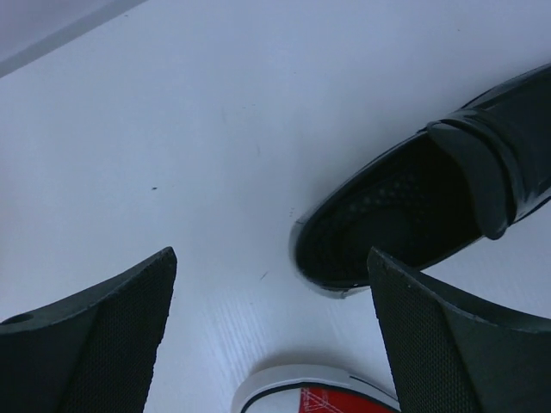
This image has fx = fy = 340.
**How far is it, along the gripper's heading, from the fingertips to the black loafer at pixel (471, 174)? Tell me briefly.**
I'd say 5.4 centimetres.

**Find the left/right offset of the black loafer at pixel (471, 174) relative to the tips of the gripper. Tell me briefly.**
About 11.3 centimetres right.

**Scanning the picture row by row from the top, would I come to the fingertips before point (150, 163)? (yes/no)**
No.

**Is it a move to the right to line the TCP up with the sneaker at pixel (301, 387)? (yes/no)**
yes

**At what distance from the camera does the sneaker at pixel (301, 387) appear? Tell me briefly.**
Roughly 25.4 centimetres.

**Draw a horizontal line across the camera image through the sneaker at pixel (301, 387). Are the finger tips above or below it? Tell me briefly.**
In the camera image, the finger tips are above the sneaker at pixel (301, 387).

